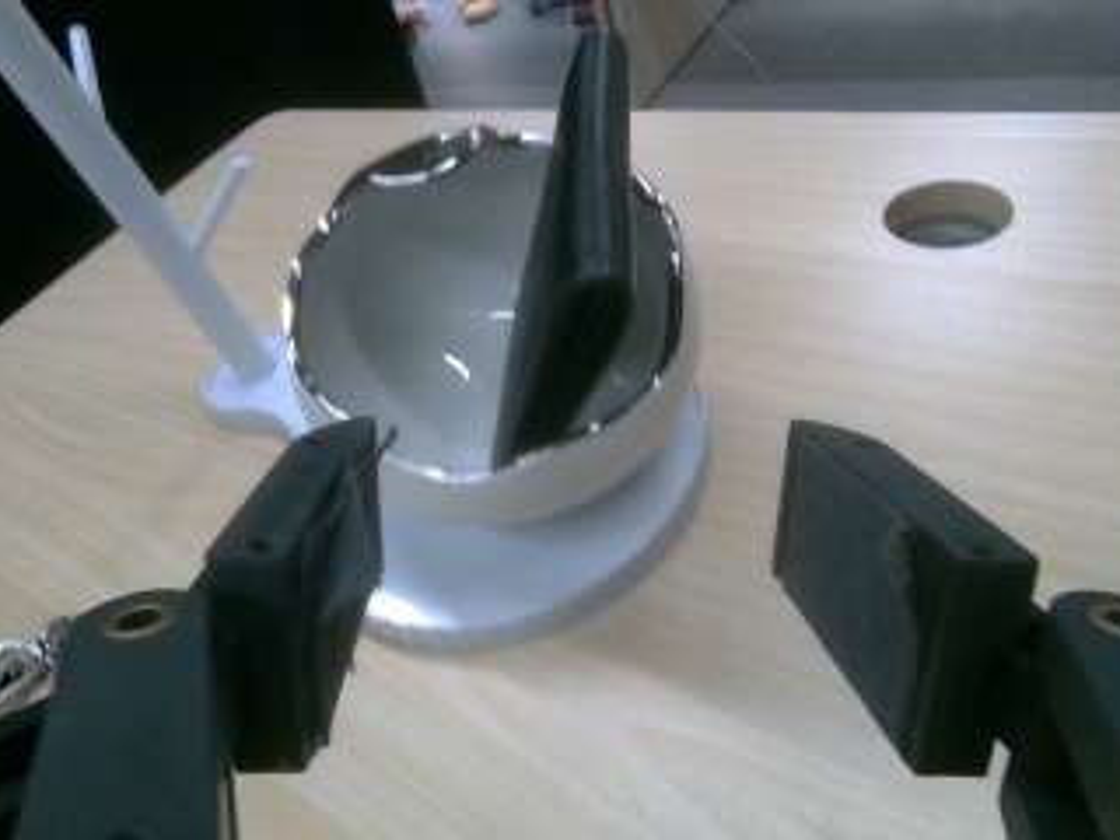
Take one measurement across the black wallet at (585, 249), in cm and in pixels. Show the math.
Real size ≈ 11.2 cm
Opposite edges: (547, 442), (626, 47)
Size in pixels = sqrt((626 - 547)^2 + (442 - 47)^2) = 403 px
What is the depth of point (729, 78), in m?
1.782
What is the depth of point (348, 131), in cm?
58.4
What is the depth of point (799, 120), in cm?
41.6
